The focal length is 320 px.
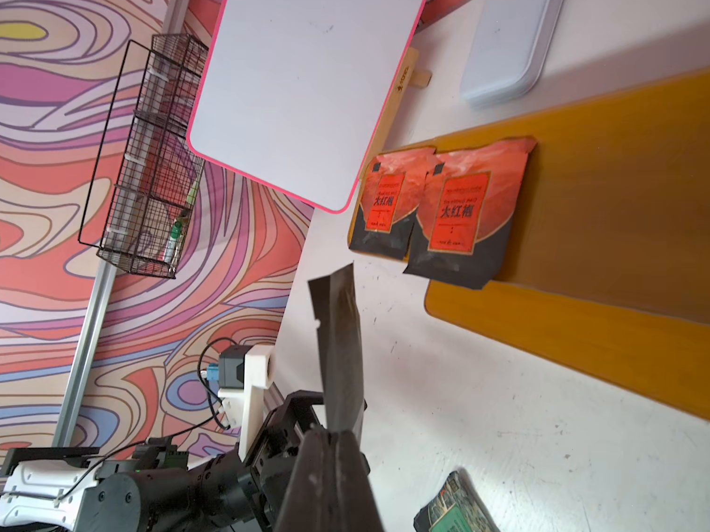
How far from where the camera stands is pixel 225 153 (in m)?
0.49

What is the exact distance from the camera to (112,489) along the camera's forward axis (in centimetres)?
22.8

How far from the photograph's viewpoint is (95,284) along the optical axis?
0.57m

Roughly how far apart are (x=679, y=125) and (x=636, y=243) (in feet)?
0.16

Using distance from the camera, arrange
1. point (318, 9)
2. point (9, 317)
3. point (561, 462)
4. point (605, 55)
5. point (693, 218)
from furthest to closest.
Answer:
1. point (9, 317)
2. point (318, 9)
3. point (605, 55)
4. point (561, 462)
5. point (693, 218)

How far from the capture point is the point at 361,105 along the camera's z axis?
0.51 metres

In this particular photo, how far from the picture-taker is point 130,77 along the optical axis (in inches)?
22.12

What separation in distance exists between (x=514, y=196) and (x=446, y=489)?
28.4 centimetres

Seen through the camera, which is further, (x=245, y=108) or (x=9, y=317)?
(x=9, y=317)

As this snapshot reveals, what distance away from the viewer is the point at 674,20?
28.1 centimetres

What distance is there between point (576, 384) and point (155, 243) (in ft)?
2.23

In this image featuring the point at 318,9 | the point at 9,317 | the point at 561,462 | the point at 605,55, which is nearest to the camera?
the point at 561,462

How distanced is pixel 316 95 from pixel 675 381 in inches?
19.80

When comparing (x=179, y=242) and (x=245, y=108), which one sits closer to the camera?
(x=245, y=108)

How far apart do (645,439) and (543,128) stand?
0.702 feet

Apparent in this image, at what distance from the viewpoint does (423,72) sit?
1.699ft

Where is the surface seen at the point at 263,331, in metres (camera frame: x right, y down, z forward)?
(-0.236, 0.155, 0.782)

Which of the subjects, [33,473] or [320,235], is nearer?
[33,473]

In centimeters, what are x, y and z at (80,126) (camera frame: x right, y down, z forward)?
(-49.6, -23.5, 54.0)

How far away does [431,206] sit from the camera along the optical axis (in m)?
0.24

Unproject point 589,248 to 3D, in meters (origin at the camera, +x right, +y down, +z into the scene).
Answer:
(0.111, -0.008, 0.158)

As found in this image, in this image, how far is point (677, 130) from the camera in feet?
0.47

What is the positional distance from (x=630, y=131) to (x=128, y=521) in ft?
1.24
